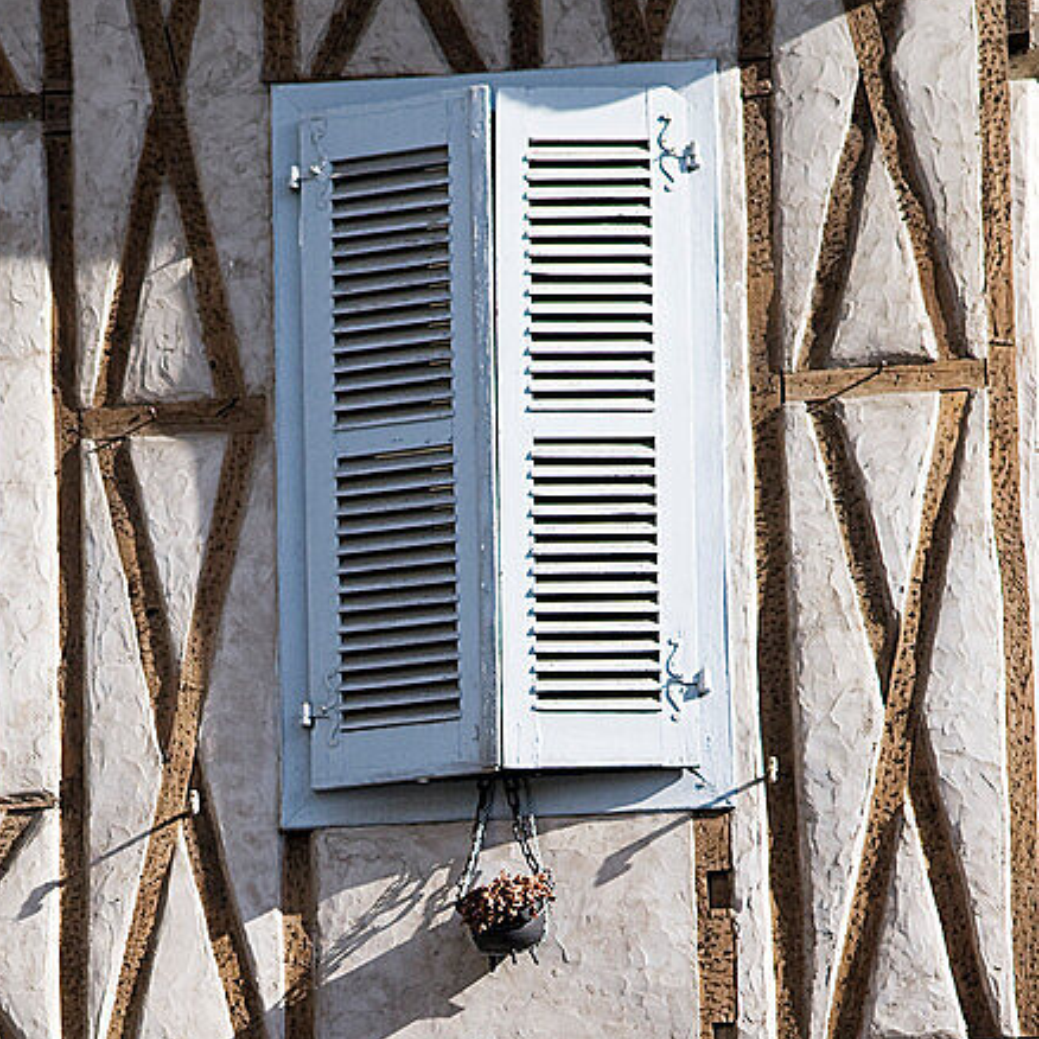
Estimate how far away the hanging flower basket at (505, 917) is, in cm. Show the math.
Edge pixels: (462, 924), (554, 884)
Real span ≈ 22.7 cm
Apparent span = √((554 − 462)² + (924 − 884)²) = 100 px
Focal length ≈ 6900 px
Distance = focal length × real span / apparent span = 6900 × 22.7 / 100 = 1566.3 cm
